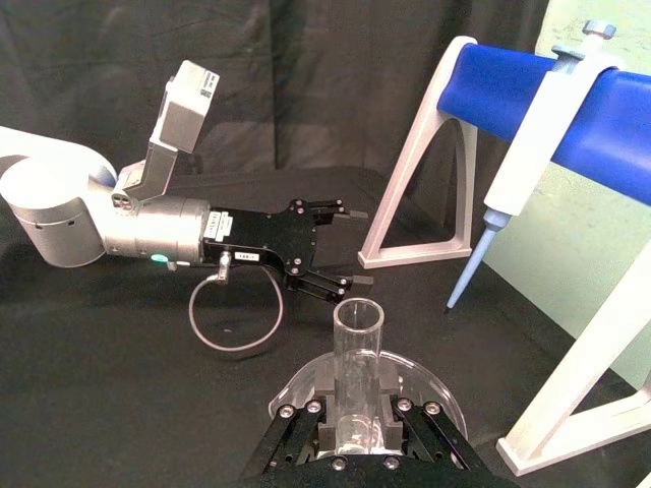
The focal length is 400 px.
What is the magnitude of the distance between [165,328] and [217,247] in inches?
4.93

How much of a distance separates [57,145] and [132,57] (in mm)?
353

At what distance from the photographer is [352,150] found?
836 mm

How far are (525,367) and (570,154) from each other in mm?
222

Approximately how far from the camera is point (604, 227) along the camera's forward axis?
67.8 cm

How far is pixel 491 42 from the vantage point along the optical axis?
2.377 ft

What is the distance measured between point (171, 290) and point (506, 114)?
0.384 m

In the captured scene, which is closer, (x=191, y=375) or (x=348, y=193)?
(x=191, y=375)

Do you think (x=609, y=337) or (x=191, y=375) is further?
(x=191, y=375)

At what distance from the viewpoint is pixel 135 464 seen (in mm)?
289

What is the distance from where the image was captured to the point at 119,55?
0.612m

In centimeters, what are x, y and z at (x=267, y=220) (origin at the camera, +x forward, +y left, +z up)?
(36.1, 5.2, 2.2)

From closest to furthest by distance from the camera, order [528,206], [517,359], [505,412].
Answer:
1. [505,412]
2. [517,359]
3. [528,206]

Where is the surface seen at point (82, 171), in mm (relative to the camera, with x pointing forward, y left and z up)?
(320, 195, 59)

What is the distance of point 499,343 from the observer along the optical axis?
427 mm

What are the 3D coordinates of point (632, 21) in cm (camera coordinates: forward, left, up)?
(59.9, -46.2, 33.6)

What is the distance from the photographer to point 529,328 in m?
0.449

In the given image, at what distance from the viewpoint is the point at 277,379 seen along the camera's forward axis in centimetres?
36.0

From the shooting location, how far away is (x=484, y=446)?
32.4cm

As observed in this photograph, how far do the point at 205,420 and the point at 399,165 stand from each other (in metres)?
0.336

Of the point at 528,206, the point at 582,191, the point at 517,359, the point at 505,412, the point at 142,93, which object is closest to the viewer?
the point at 505,412

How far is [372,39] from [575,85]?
0.524 m

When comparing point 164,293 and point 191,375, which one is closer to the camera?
point 191,375
